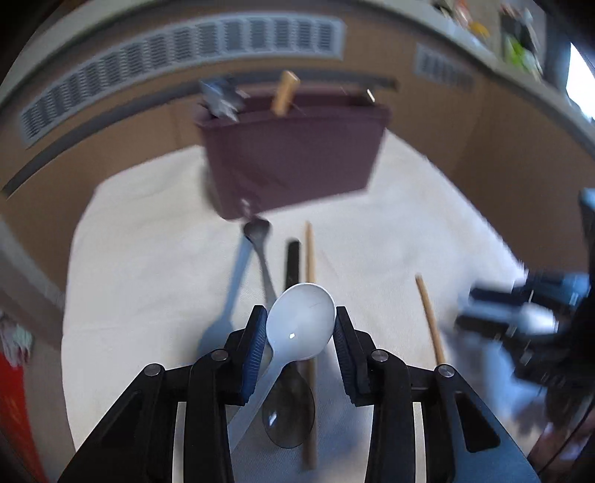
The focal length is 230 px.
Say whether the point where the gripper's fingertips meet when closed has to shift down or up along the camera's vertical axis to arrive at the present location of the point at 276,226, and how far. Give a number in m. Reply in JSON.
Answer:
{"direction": "up", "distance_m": 0.059}

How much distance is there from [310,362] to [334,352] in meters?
0.019

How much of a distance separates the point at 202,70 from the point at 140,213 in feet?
0.753

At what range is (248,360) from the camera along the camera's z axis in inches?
3.06

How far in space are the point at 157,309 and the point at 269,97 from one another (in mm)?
231

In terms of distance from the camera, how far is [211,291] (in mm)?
173

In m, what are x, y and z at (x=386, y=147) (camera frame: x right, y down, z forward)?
(0.149, -0.176, 0.337)

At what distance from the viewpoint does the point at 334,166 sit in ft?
0.702

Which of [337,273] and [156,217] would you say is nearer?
[337,273]

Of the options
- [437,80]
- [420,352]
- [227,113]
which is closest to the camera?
[420,352]

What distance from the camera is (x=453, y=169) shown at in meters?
0.663

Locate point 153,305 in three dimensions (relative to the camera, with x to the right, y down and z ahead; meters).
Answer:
(-0.122, 0.045, 0.161)

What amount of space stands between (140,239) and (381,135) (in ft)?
0.903

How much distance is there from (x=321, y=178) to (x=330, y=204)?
1.36 inches

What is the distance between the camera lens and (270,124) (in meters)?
0.155

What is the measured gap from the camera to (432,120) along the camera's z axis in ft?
1.524

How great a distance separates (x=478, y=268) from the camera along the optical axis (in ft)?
0.649

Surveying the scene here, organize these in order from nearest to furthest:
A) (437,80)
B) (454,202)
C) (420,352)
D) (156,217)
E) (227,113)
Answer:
1. (420,352)
2. (227,113)
3. (156,217)
4. (454,202)
5. (437,80)

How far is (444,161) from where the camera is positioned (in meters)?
0.612

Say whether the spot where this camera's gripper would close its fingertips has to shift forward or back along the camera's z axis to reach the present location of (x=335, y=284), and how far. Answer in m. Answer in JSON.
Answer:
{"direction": "forward", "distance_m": 0.053}

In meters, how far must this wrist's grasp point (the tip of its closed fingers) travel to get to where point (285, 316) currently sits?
0.010

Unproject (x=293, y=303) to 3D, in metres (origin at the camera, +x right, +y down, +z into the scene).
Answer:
(-0.003, 0.029, 0.125)

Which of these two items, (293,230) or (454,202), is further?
(454,202)

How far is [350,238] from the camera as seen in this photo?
8.47 inches

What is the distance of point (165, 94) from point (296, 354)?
382 mm

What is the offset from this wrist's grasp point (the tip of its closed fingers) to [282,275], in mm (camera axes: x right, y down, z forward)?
(-13, -15, 56)

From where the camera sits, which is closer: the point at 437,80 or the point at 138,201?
the point at 138,201
